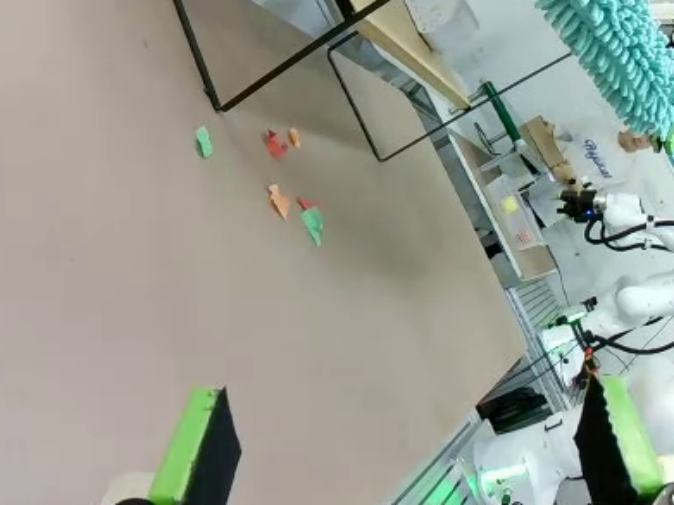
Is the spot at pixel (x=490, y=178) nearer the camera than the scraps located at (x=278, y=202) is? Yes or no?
no

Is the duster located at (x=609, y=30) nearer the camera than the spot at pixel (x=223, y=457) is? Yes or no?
no

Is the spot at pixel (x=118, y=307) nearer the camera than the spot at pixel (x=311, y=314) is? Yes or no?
yes

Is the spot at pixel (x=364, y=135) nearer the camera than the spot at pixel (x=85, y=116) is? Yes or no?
no

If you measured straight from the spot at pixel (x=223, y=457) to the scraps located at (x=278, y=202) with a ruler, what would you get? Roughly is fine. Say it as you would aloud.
eighteen inches

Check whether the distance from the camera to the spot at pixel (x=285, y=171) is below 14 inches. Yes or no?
no

